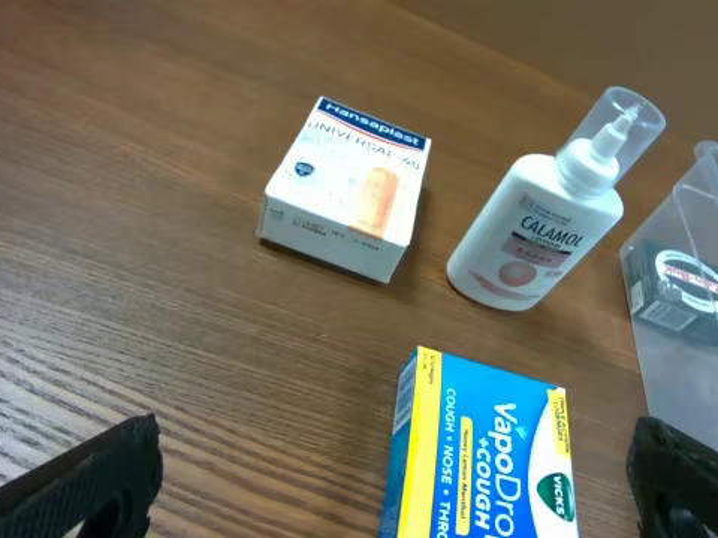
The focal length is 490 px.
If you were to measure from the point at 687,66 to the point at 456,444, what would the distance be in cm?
53.6

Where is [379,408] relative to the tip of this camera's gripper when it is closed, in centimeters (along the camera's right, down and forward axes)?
(0.3, 3.4, 14.1)

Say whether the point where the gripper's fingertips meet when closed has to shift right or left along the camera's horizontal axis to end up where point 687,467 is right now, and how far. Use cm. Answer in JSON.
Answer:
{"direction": "right", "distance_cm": 4.5}

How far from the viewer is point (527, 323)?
29.8 cm

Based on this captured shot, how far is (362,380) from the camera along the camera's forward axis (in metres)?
0.243

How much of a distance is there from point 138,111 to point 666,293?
1.174ft

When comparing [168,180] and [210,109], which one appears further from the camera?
[210,109]

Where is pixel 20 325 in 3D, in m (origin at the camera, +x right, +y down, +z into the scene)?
(-0.144, 0.024, 0.218)

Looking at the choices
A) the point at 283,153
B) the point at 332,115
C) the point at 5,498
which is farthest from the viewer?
the point at 283,153

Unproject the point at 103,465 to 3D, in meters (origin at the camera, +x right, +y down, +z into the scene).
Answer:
(-0.041, 0.032, 0.080)

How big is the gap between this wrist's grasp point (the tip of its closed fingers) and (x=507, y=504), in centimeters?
12.5

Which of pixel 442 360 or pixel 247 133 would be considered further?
pixel 247 133

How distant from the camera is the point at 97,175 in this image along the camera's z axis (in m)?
0.280

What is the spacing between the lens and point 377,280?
0.919ft

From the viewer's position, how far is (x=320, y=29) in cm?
46.4

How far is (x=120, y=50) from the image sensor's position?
1.172ft

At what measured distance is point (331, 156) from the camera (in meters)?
0.282

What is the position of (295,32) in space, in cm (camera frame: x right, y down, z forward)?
(-5.7, -21.5, 44.5)

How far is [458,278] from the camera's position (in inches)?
11.46

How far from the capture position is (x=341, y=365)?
246 millimetres

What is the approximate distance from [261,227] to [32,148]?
5.26 inches

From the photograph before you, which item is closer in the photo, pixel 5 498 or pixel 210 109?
pixel 5 498

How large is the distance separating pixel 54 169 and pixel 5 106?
58 mm

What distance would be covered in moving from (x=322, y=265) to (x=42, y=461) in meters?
0.154

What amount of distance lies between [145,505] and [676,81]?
0.639 m

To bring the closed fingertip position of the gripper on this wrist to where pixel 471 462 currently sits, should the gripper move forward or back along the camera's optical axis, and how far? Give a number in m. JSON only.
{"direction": "forward", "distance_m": 0.103}

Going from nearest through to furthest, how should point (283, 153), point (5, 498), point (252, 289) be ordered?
1. point (5, 498)
2. point (252, 289)
3. point (283, 153)
